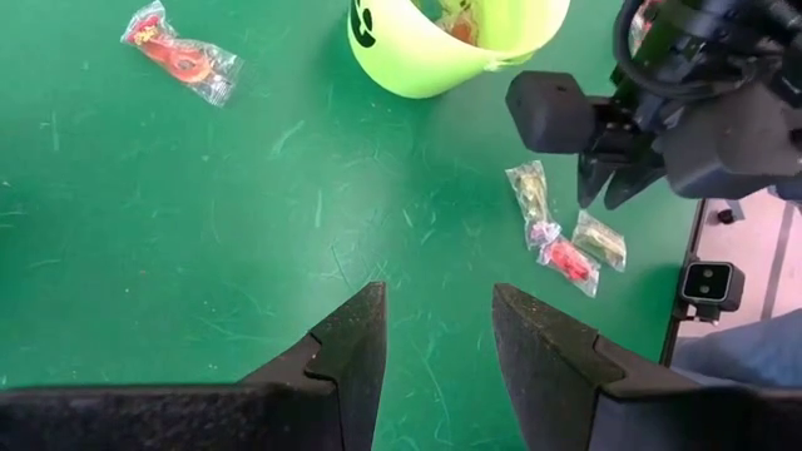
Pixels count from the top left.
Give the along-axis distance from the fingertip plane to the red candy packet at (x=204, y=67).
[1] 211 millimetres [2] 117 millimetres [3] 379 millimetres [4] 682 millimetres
[1]
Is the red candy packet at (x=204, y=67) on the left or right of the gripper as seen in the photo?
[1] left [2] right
[1]
